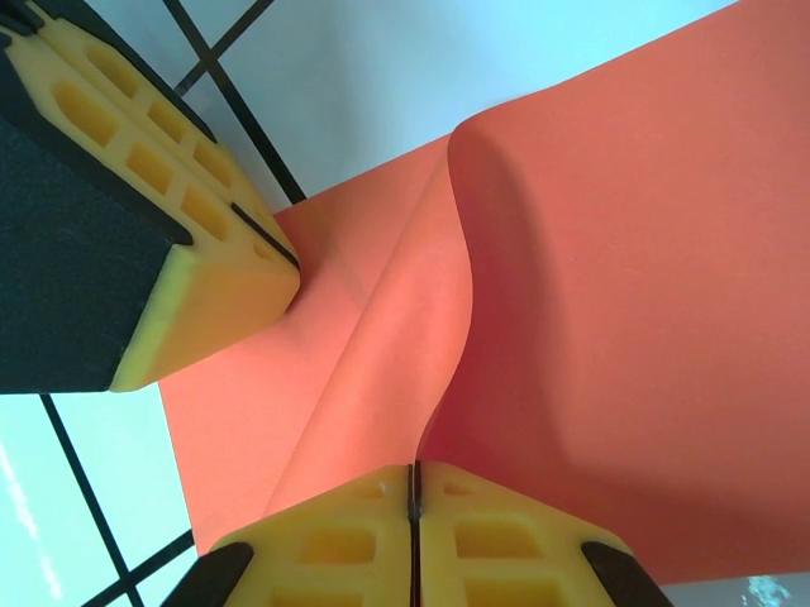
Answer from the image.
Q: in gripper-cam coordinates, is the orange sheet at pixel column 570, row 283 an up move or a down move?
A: Move up in the image.
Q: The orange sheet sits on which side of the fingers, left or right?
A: I'd say right.
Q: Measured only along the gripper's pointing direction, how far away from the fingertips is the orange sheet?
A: The orange sheet is 2.1 cm ahead.
